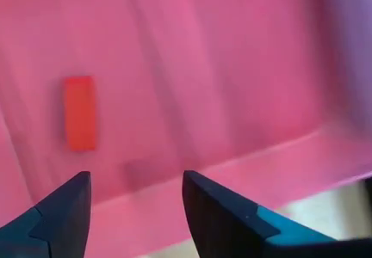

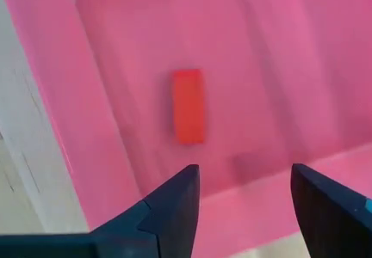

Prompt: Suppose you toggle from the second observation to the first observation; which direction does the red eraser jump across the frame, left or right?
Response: left

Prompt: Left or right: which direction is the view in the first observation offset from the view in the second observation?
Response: right

